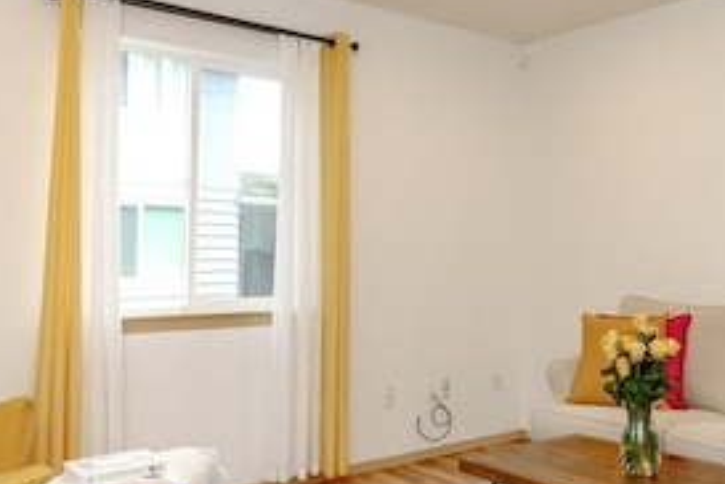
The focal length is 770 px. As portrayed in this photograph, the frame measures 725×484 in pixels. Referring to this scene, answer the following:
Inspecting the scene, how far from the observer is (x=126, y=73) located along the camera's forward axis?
3.99m

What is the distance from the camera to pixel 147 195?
4.04 metres

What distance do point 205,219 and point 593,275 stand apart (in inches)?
89.6

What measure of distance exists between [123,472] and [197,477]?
0.23m

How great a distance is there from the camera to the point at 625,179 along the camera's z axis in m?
4.43

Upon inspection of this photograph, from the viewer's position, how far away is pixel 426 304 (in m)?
4.77

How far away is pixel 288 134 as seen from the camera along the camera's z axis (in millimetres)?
4225

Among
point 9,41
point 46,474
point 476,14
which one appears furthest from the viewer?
point 476,14

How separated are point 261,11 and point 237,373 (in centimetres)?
189

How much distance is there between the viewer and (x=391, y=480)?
429 centimetres

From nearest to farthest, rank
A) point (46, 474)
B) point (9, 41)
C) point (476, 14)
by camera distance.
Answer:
1. point (46, 474)
2. point (9, 41)
3. point (476, 14)

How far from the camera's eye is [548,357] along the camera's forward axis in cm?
497

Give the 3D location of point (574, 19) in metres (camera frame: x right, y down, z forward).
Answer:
(1.32, -1.38, 4.58)

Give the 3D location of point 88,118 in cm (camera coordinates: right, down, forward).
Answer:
(-116, -55, 375)

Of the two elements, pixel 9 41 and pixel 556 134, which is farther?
pixel 556 134

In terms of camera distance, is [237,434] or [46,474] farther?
[237,434]

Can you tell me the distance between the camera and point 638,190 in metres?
4.34

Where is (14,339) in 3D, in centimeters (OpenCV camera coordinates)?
(-142, 41, 368)

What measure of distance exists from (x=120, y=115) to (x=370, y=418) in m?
2.08

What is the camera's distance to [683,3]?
4064mm

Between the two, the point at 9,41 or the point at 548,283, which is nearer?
the point at 9,41

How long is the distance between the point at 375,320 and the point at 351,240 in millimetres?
493

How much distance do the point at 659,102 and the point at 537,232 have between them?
1.27 m
